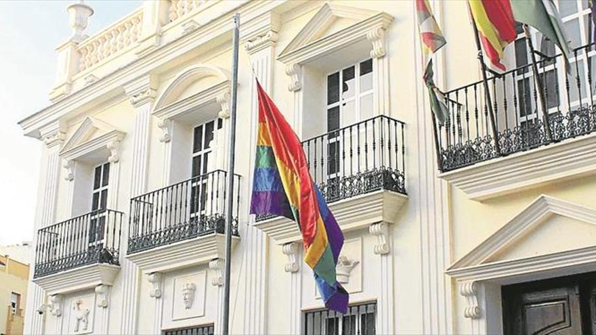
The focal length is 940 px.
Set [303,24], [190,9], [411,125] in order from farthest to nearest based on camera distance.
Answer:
1. [190,9]
2. [303,24]
3. [411,125]

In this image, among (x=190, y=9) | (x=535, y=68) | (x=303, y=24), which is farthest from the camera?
(x=190, y=9)

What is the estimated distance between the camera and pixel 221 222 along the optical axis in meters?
12.0

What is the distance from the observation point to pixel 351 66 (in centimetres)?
1186

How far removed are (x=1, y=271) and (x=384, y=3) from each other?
2272 centimetres

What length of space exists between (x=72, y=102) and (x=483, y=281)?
9047 mm

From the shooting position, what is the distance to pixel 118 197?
14523 millimetres

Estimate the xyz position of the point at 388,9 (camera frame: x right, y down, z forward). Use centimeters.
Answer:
(107, -187, 1112)

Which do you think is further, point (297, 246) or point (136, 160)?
point (136, 160)

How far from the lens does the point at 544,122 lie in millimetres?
8758

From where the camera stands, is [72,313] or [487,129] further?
[72,313]

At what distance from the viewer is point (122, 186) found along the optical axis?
14.5 meters

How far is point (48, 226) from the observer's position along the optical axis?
15719 millimetres

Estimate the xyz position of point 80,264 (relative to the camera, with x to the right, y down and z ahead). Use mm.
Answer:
(-3267, 1458, 14203)

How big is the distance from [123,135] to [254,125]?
10.4 feet

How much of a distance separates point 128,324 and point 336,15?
533 centimetres

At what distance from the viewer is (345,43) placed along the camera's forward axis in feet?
37.0

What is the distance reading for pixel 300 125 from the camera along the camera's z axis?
11.7 m

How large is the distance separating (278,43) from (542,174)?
16.0ft

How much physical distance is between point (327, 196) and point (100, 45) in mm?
7155

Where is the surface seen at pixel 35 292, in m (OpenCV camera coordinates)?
(-4.36, 2.07, 15.68)

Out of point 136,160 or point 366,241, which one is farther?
point 136,160

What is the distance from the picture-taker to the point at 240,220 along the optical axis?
476 inches
